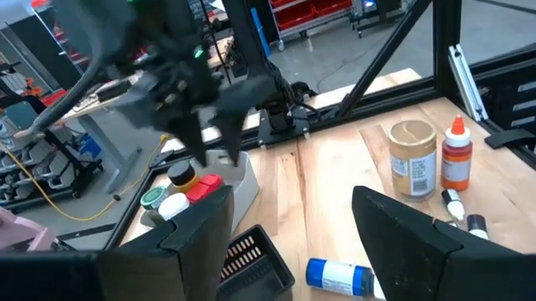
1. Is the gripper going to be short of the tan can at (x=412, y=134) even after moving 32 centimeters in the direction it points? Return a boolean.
false
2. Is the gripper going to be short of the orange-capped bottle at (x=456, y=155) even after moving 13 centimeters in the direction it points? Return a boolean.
true
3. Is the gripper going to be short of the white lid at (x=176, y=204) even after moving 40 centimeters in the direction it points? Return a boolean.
false
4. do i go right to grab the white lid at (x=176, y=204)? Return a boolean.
false
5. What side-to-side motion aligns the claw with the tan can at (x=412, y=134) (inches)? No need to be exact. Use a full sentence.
For the fingers to line up with the tan can at (x=412, y=134), the hand should shift 7 inches right.
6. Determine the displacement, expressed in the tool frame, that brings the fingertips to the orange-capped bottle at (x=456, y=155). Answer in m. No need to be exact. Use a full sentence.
In the tool frame, the offset from the fingertips to the orange-capped bottle at (x=456, y=155) is 0.24 meters right, 0.07 meters down and 0.24 meters forward.
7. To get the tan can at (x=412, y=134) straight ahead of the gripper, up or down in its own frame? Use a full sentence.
In gripper coordinates, pointing straight at the tan can at (x=412, y=134) requires the gripper to move down.
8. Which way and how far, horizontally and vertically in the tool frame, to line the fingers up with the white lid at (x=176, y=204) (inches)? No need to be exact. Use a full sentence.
Aligning the claw with the white lid at (x=176, y=204) in the gripper's frame takes 6 inches left and 6 inches down.
